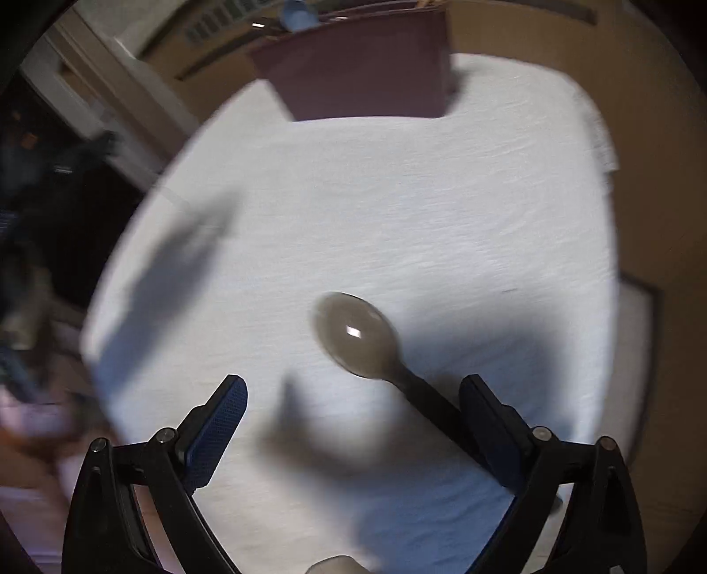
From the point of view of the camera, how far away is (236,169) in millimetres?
256

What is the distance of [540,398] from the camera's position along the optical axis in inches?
4.07

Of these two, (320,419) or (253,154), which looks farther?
(253,154)

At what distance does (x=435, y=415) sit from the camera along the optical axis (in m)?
0.119

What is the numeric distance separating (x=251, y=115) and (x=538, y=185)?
0.377 meters

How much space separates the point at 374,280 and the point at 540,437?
11.7 centimetres

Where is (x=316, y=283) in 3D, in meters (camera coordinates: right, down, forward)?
(-0.022, -0.010, 0.167)

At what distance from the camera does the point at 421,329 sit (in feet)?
0.448

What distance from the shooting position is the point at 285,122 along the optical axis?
0.265 m

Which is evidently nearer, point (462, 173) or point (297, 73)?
point (462, 173)

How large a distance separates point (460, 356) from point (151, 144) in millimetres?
959

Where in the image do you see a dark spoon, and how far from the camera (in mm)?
[356,336], 135 mm

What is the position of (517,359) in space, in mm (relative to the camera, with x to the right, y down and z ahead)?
(82, 30, 114)

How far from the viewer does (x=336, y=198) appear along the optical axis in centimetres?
18.7

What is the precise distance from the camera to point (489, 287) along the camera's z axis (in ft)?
0.432

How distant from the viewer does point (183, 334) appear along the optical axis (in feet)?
0.633

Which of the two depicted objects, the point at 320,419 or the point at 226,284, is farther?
the point at 226,284

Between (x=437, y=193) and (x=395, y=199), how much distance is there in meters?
0.028
